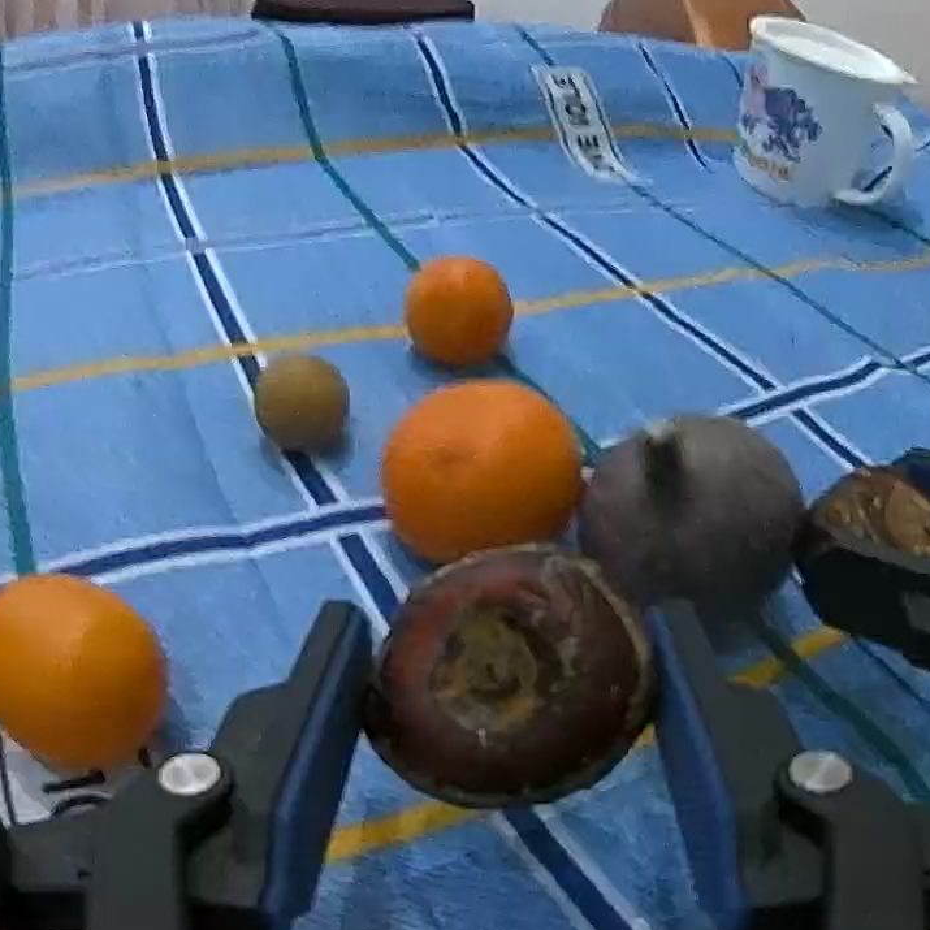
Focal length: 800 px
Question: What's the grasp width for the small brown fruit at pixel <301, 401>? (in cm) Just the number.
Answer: 2.5

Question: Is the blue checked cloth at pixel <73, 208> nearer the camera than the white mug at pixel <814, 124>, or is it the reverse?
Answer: blue checked cloth

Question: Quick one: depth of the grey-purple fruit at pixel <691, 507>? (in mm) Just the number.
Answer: 157

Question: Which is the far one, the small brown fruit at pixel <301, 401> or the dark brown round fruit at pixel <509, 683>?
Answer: small brown fruit

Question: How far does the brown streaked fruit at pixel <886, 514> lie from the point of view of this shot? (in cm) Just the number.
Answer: 14.1

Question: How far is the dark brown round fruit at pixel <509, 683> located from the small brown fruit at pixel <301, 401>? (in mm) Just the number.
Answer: 120

